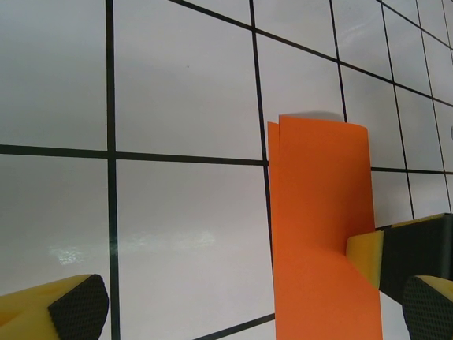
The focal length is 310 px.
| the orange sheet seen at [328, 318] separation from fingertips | 162 millimeters. |
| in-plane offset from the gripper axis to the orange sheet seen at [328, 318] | Right by 55 millimeters, down by 123 millimeters. |
